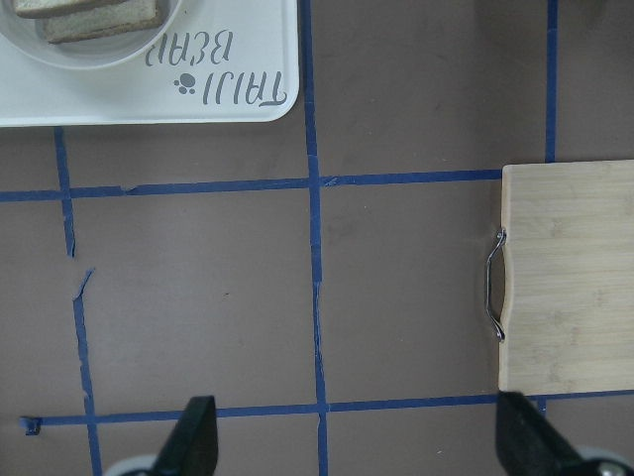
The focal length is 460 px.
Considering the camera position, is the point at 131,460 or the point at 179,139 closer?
the point at 179,139

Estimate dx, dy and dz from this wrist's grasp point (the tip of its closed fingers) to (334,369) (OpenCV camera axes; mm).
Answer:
(4, 80, 325)

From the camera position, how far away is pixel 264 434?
493 mm

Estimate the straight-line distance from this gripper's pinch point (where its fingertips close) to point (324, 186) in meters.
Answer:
0.32

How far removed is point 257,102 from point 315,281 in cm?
18.5

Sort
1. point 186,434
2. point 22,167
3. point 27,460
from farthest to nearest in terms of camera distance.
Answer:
point 27,460 → point 22,167 → point 186,434

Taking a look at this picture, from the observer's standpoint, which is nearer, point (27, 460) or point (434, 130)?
point (434, 130)

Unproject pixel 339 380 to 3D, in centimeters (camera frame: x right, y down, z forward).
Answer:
(2.1, 15.0, 48.7)

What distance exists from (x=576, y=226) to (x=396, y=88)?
0.730 feet

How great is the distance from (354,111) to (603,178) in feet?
0.83

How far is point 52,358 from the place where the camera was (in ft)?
1.55

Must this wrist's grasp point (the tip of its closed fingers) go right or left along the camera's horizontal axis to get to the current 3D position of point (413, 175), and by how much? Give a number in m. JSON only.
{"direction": "right", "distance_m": 0.082}

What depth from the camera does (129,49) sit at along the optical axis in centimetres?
43.4

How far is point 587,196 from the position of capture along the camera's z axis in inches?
17.70

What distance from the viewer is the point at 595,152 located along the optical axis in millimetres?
458

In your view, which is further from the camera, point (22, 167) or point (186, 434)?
point (22, 167)

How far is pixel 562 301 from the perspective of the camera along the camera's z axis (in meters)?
0.46

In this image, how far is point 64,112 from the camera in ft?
1.44

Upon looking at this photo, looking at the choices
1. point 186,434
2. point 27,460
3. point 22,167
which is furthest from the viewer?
point 27,460

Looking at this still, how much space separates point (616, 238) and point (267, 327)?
36.1cm

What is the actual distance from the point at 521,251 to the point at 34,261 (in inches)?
18.95

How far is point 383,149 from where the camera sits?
454 mm

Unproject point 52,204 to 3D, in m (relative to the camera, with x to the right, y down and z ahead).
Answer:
(-0.259, -0.032, 0.448)

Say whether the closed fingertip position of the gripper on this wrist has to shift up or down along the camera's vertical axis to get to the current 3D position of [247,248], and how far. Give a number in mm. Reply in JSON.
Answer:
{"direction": "up", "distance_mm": 47}

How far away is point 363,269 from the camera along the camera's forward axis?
470mm

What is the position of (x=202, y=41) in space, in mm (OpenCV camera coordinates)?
(-110, -186, 434)

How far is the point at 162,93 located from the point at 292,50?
130 millimetres
